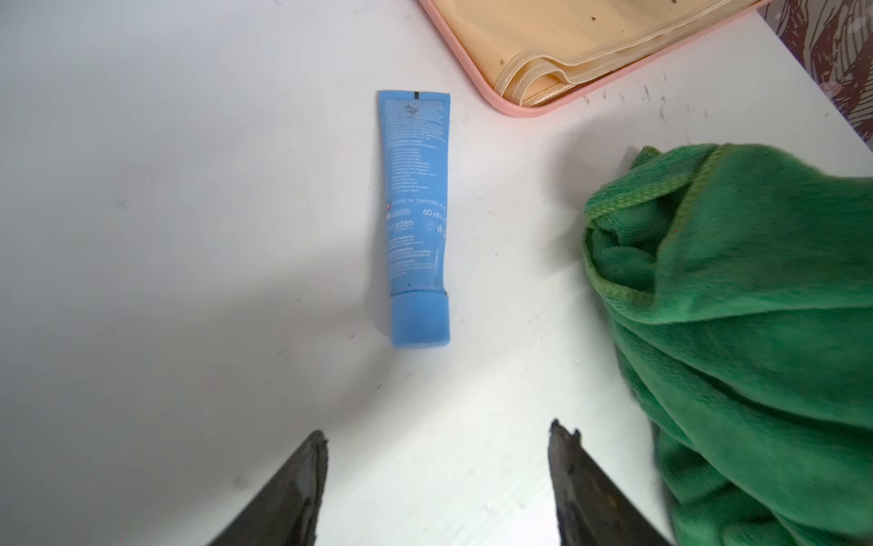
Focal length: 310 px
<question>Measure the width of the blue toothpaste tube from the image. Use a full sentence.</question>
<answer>The real width of the blue toothpaste tube is roughly 31 millimeters.</answer>
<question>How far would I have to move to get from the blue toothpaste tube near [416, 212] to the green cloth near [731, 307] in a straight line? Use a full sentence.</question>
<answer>distance from the blue toothpaste tube to the green cloth is roughly 135 millimeters</answer>
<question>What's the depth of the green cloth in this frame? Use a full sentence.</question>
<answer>From the lens, the green cloth is about 115 millimeters away.</answer>
